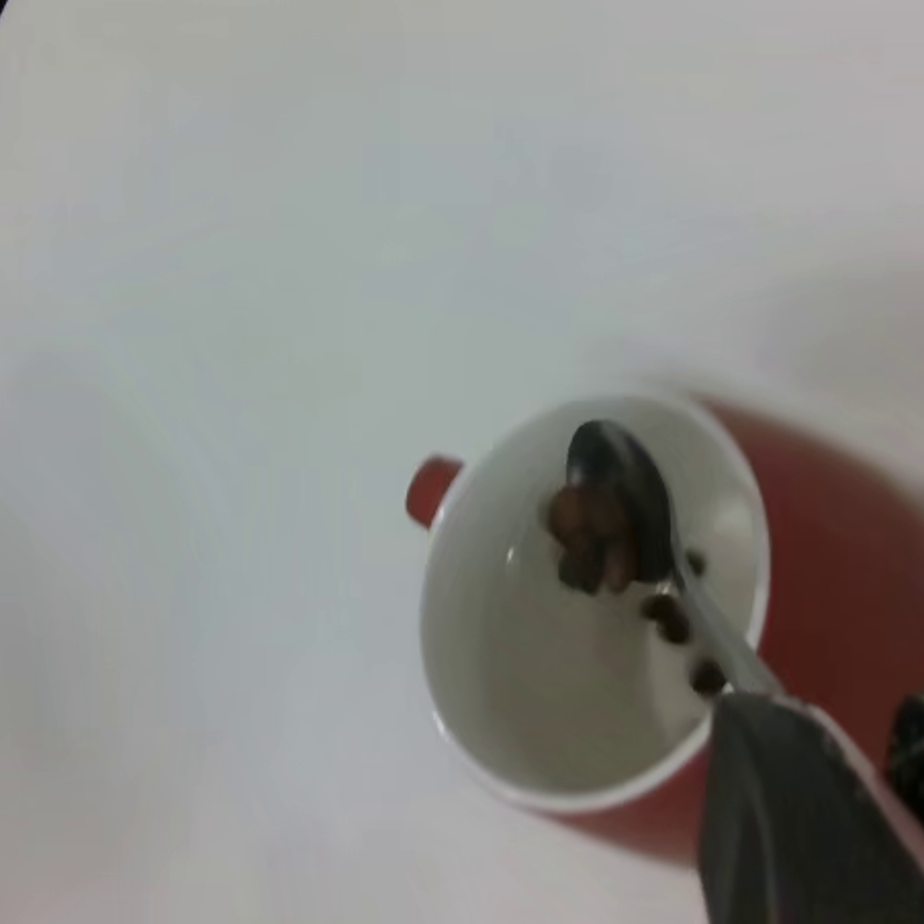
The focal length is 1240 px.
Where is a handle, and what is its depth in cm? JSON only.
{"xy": [432, 469], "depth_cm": 37.7}
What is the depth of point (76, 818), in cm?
46.9
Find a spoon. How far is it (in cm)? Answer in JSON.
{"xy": [604, 454], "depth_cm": 23.2}
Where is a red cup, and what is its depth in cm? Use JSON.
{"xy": [622, 710], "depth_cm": 24.0}
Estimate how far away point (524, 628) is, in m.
0.245
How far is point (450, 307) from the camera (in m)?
0.394
